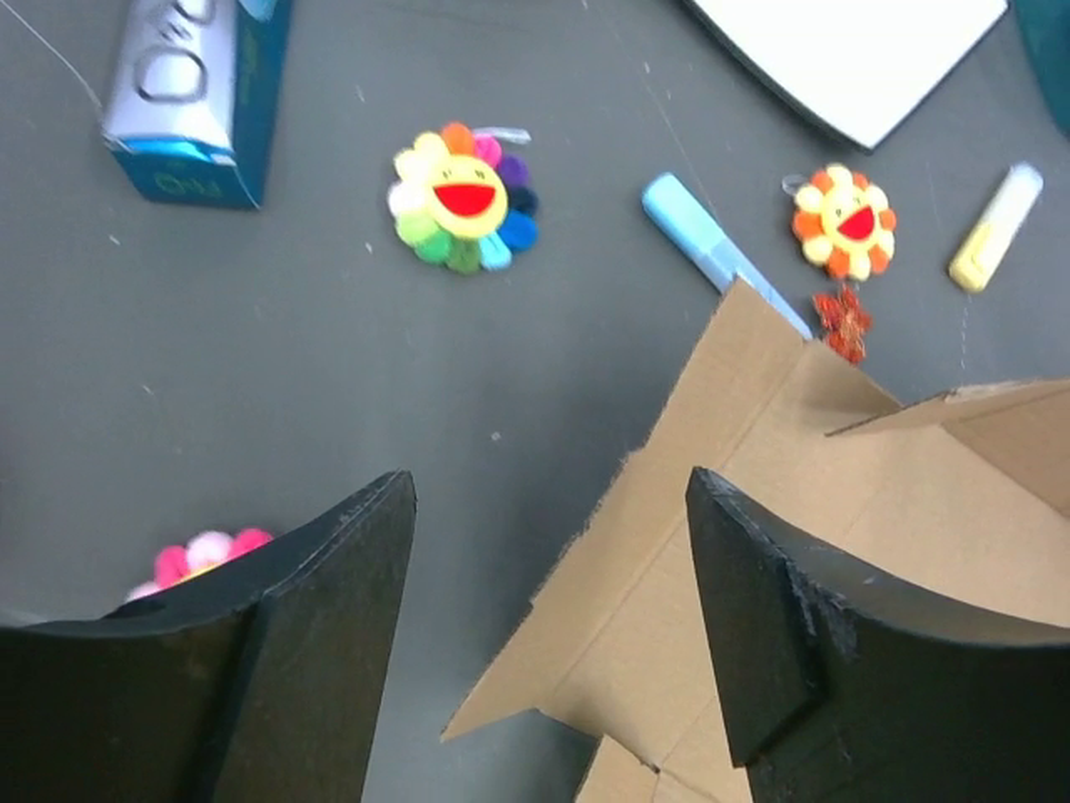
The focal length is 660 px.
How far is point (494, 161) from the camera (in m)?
0.315
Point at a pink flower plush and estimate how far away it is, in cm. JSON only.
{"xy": [179, 564], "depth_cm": 23.7}
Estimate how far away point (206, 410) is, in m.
0.265
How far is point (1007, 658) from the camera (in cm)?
4.5
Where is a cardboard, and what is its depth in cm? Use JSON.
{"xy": [938, 489], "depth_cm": 24.6}
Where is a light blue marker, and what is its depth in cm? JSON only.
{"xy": [677, 213], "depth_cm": 33.9}
